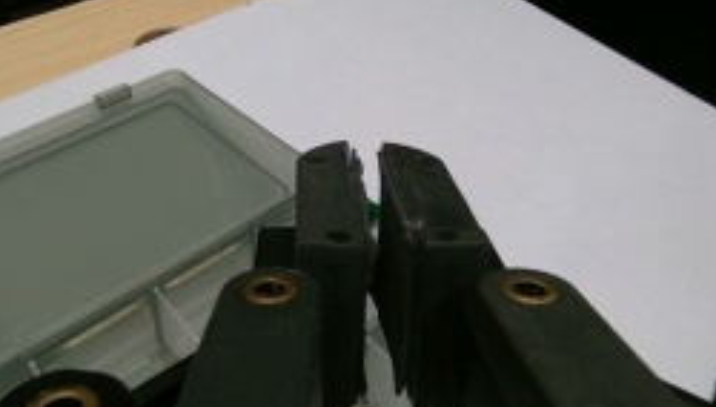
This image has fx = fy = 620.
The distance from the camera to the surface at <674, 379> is 286 millimeters.
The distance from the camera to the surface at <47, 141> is 312 millimeters.
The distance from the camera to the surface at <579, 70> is 445 millimeters.
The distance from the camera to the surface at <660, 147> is 400 millimeters.
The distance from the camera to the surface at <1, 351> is 225 millimeters.
